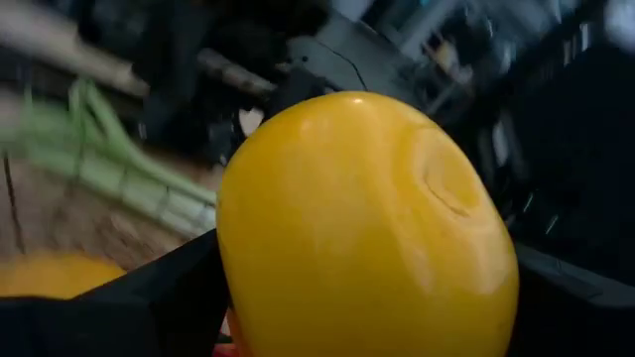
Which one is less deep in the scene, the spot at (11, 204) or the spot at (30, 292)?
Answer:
The spot at (30, 292).
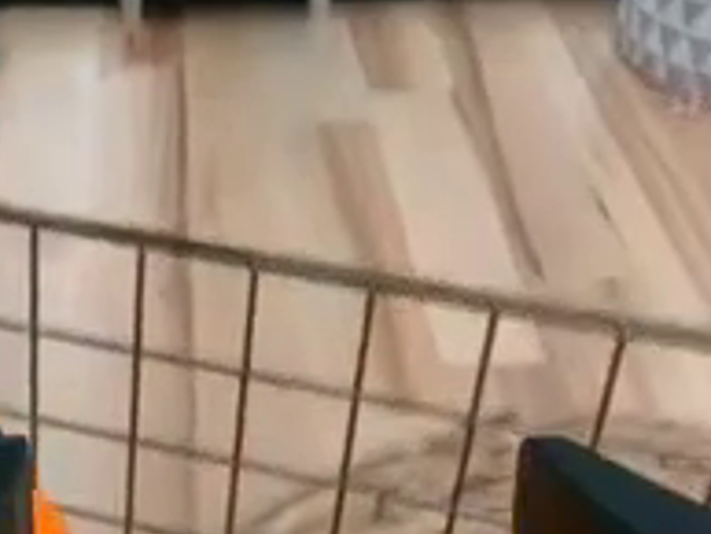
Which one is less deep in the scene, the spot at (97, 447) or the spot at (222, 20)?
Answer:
The spot at (97, 447).
